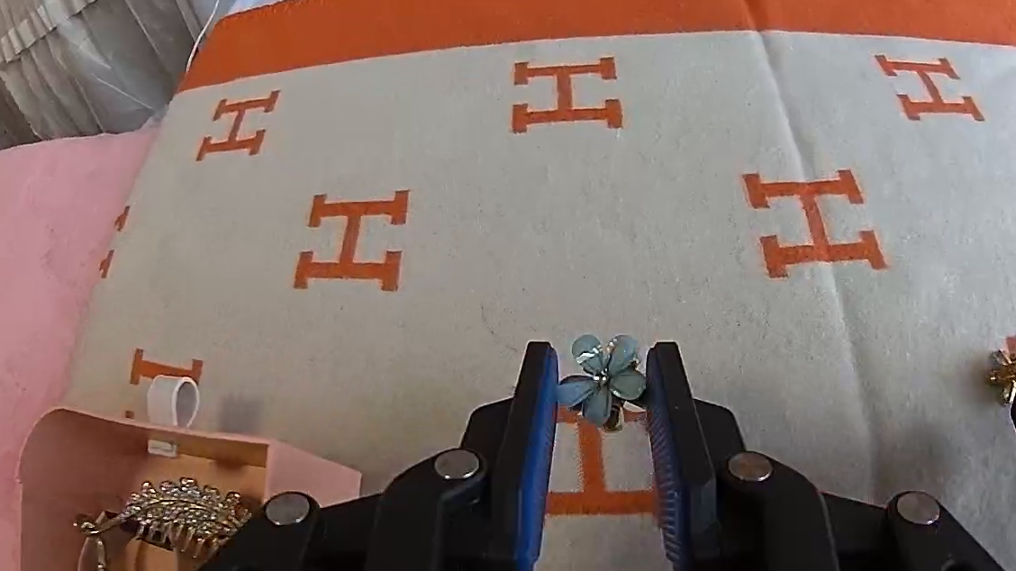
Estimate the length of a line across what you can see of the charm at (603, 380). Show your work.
True size ≈ 2.0 cm
Edge pixels: (589, 421), (620, 335)
Size in the image = sqrt((620 - 589)^2 + (421 - 335)^2) = 91 px
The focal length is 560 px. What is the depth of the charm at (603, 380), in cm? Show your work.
Distance from the camera = focal length * true size / size in the image = 560 * 2.0 / 91 = 12.3 cm
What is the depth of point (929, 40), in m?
0.245
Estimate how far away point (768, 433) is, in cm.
15.2
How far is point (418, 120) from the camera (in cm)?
23.3
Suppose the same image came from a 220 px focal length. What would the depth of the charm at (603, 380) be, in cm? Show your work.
Distance from the camera = focal length * true size / size in the image = 220 * 2.0 / 91 = 4.8 cm
